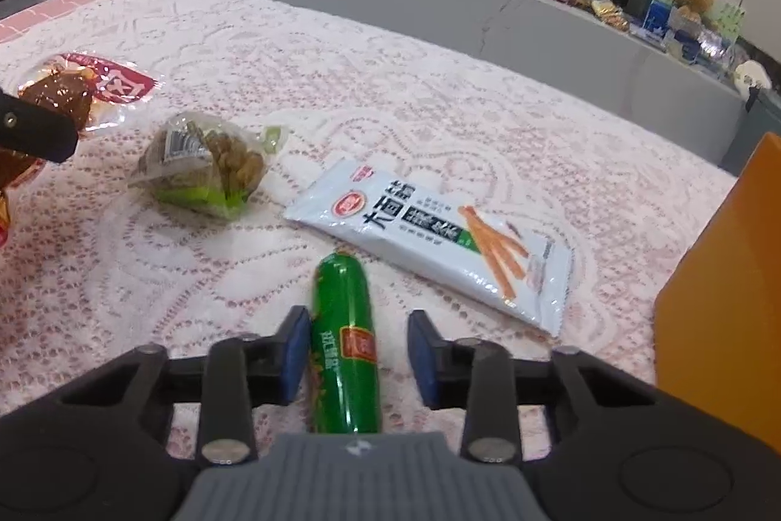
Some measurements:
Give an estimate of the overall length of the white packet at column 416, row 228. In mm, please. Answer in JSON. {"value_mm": 138}
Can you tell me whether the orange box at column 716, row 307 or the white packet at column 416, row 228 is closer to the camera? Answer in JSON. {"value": "orange box"}
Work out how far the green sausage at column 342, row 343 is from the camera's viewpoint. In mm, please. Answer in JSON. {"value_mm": 135}
